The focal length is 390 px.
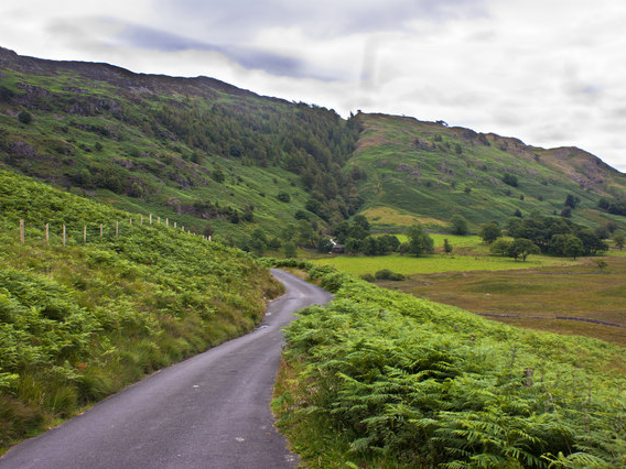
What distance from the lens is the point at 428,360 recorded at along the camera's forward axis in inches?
279

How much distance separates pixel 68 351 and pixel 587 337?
38227 millimetres

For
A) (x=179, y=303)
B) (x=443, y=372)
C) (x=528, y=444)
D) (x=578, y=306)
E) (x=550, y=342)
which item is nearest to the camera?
(x=528, y=444)

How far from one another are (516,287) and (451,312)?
4728 cm

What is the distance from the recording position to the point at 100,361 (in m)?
10.7

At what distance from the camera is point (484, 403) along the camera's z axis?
5.54 metres

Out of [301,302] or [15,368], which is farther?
[301,302]

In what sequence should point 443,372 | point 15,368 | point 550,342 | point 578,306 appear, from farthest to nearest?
point 578,306
point 550,342
point 15,368
point 443,372

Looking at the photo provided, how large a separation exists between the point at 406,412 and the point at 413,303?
24.4m

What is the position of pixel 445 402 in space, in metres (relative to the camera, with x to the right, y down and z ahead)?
(1.96, 2.49, 5.71)

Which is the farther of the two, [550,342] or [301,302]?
[301,302]

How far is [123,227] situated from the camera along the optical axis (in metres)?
28.1

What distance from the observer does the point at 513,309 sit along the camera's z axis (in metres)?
52.2

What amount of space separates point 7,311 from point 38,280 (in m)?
2.96

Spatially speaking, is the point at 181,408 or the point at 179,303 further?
the point at 179,303

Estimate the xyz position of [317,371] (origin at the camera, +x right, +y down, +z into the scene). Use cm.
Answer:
(12, 322, 907)

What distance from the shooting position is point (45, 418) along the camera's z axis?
7.81 m

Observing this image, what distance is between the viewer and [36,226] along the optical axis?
75.0ft

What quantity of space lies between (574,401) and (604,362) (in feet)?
76.0

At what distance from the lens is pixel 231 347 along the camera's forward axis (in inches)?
674

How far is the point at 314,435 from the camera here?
7025 millimetres

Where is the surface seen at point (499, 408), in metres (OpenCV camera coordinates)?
(2.51, 2.34, 5.18)

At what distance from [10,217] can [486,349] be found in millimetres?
25507
